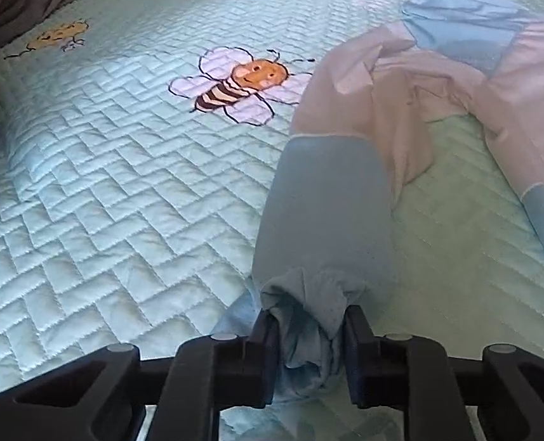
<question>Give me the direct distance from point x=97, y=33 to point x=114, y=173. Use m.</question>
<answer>approx. 0.354 m</answer>
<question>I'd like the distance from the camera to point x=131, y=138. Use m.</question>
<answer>approx. 0.323 m</answer>
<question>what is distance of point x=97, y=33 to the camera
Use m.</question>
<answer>approx. 0.544 m</answer>
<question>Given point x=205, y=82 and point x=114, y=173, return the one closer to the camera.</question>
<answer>point x=114, y=173</answer>
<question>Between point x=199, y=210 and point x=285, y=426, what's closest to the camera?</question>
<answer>point x=285, y=426</answer>
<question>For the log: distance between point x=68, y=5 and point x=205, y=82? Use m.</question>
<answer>approx. 0.520 m</answer>
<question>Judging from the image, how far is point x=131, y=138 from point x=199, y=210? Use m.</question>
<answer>approx. 0.108 m</answer>
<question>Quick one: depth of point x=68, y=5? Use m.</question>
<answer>approx. 0.720 m</answer>
